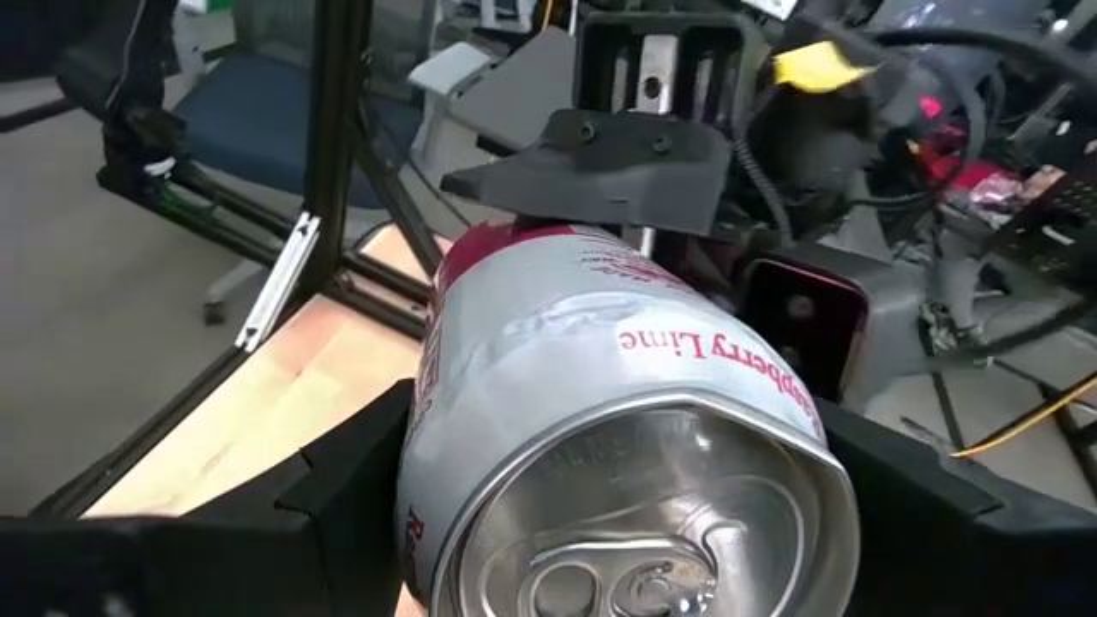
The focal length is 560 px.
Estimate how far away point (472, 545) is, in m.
0.071
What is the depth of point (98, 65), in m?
0.547
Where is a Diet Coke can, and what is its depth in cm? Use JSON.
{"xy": [626, 480], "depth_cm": 7.6}
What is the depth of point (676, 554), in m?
0.077
